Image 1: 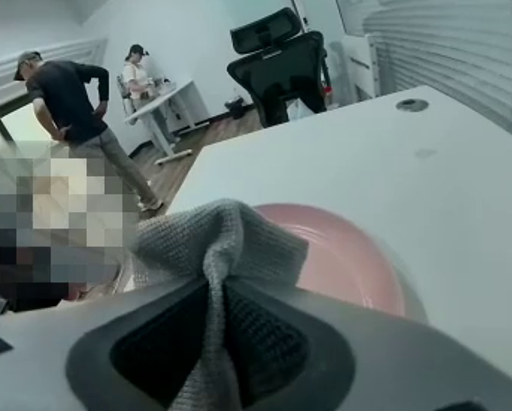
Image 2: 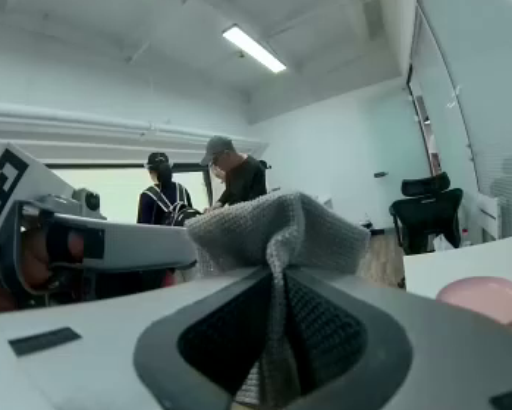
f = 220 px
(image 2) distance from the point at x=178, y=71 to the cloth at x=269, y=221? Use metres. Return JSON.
{"estimate_m": 3.40}
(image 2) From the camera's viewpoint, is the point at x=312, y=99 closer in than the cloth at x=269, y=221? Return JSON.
{"estimate": false}
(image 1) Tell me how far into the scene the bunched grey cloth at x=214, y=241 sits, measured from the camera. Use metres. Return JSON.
{"estimate_m": 0.11}
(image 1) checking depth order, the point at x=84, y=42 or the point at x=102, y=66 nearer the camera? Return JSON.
{"estimate": "point at x=84, y=42"}
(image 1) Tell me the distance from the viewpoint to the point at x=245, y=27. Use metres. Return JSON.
{"estimate_m": 0.80}
